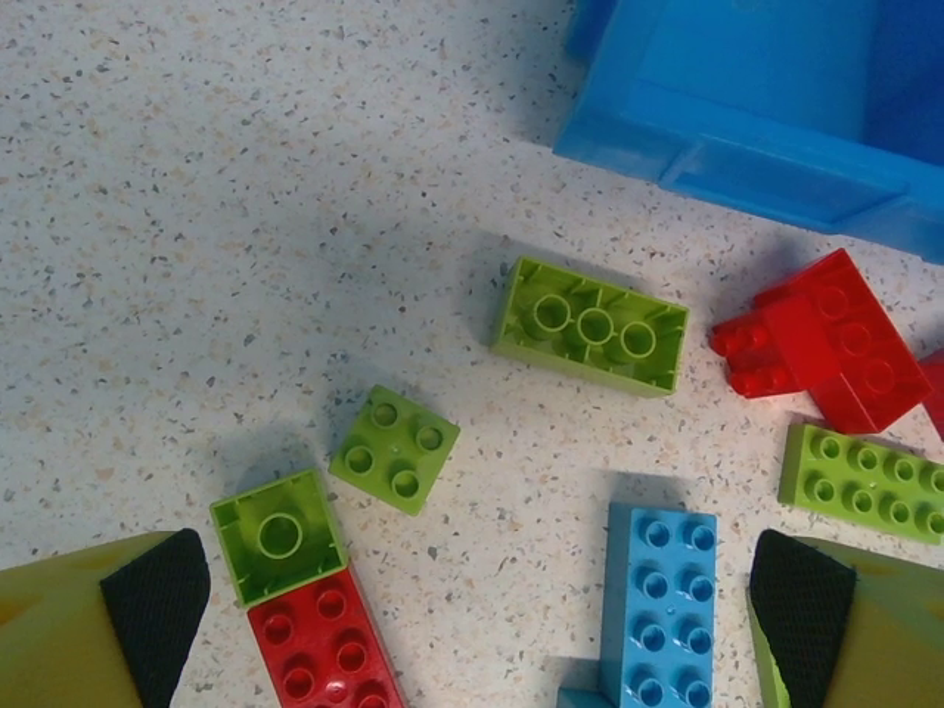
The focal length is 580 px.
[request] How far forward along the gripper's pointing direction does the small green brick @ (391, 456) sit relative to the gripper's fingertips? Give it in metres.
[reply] About 0.078 m.
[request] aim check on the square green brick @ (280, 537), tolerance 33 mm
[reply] Nope.
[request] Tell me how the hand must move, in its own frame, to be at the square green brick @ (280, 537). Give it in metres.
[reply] Left by 0.060 m, down by 0.056 m, forward by 0.060 m.
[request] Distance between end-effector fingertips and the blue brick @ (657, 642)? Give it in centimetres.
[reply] About 12.2 cm.
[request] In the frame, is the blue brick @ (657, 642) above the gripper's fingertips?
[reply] Nope.
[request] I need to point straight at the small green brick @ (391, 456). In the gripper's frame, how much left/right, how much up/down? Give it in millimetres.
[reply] Left by 28 mm, down by 38 mm.
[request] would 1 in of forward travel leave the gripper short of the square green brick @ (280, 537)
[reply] Yep.
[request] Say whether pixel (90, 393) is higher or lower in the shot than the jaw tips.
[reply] Higher.
